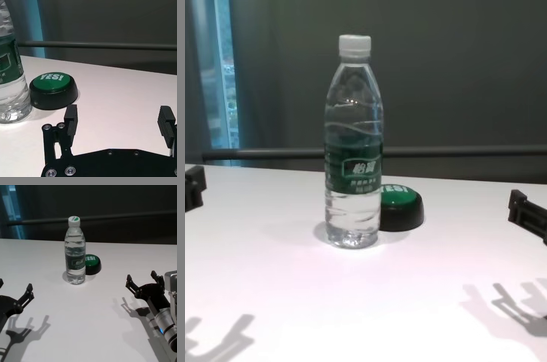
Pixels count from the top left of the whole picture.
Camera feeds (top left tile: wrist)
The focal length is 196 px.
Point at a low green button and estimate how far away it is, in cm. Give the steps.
Location: (53, 90)
Edge pixels: (31, 93), (77, 88)
Apparent size = sqrt((77 - 31)^2 + (93 - 88)^2) = 46 px
True size ≈ 7.8 cm
Distance = focal length * true size / apparent size = 196 * 7.8 / 46 = 33.2 cm
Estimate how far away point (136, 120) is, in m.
0.298
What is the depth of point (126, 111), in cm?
31.9
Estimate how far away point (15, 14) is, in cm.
93.2
